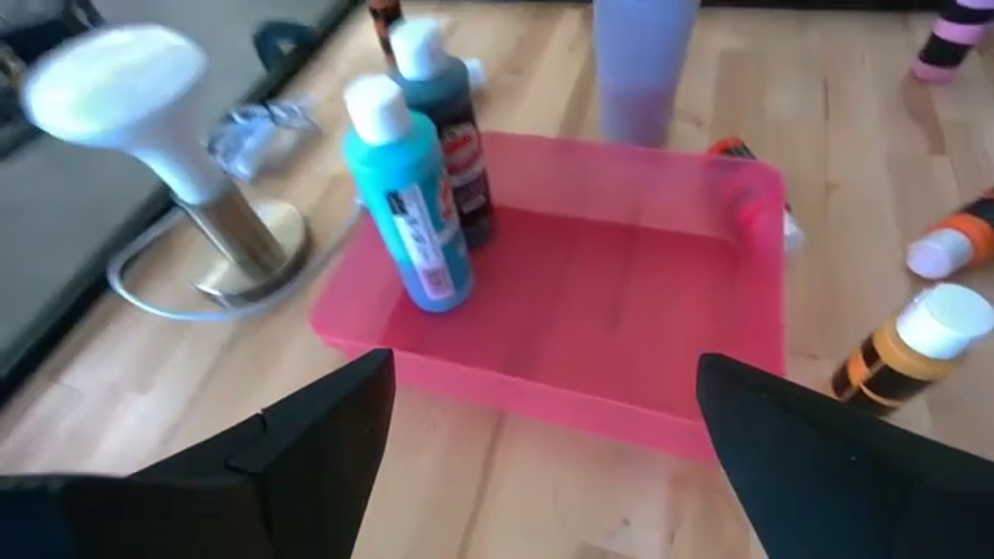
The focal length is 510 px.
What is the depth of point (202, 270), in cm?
39.3
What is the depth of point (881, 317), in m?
0.317
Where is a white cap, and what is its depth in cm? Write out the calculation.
Pixel: (375, 95)
Edge pixels: (365, 76), (389, 142)
Apparent size = sqrt((389 - 365)**2 + (142 - 76)**2) = 70 px
Physical size ~ 3.4 cm
Depth = focal length * physical size / apparent size = 510 * 3.4 / 70 = 24.8 cm
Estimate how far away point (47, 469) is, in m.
0.325
